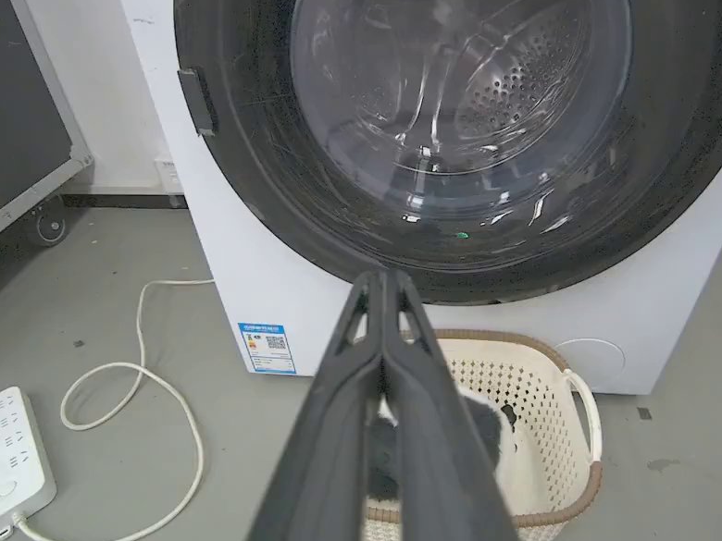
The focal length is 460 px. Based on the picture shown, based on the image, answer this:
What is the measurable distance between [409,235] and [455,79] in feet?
0.547

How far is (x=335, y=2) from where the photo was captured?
1.341ft

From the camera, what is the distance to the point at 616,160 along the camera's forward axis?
1.286 feet

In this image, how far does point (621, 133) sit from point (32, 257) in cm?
128.5

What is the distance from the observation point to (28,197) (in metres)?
1.032

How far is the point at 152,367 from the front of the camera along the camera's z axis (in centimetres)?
81.3

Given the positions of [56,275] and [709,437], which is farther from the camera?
[56,275]

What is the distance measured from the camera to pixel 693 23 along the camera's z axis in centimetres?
31.0

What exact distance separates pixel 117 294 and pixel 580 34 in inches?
38.16

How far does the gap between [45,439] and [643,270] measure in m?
0.873

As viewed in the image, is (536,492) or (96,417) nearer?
(536,492)

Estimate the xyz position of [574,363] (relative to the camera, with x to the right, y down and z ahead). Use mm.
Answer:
(291, 128, 600)

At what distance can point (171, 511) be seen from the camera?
606 mm

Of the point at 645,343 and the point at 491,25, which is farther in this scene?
the point at 645,343

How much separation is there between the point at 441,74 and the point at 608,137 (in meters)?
0.172

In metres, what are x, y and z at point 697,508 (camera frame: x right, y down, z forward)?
(0.416, 0.296, 0.525)

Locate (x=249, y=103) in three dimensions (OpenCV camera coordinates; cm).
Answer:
(-10.6, -16.0, 43.8)

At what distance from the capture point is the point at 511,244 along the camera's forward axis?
0.456 meters

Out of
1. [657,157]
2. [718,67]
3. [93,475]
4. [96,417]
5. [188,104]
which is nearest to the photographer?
[718,67]

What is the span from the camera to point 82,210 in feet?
4.315

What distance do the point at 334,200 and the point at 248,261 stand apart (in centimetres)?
16.2

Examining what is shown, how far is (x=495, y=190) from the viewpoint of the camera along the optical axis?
484mm

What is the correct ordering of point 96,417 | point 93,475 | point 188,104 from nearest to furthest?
point 188,104, point 93,475, point 96,417
